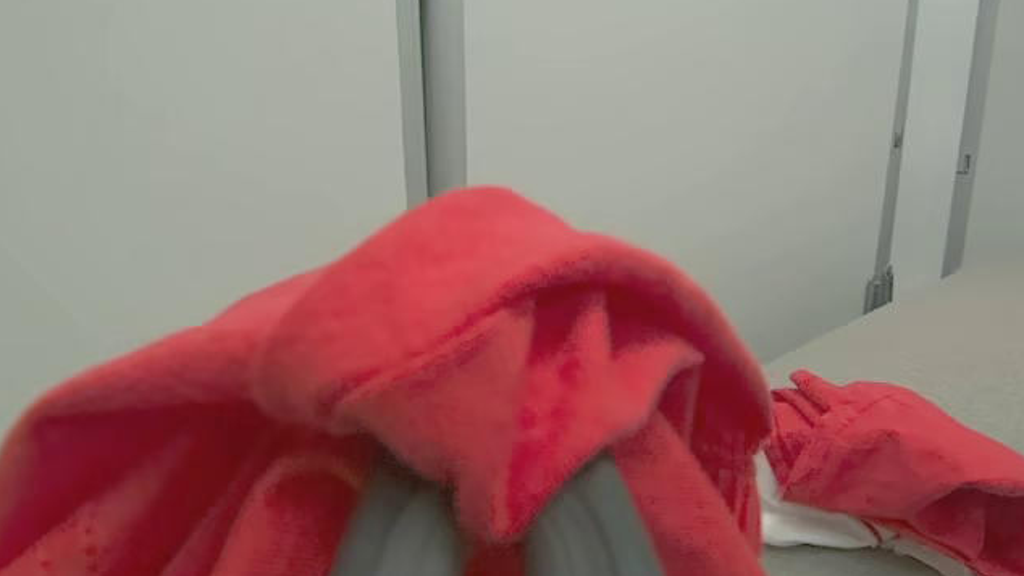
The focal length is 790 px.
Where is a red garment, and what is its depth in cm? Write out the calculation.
Location: (881, 462)
Edge pixels: (909, 535), (957, 423)
Apparent size = √((957 − 909)² + (535 − 423)²) = 122 px
Real size ≈ 7.2 cm
Depth = focal length × real size / apparent size = 790 × 7.2 / 122 = 46.6 cm
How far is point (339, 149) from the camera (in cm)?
69.7
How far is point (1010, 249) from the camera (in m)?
1.27
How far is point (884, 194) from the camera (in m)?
1.47
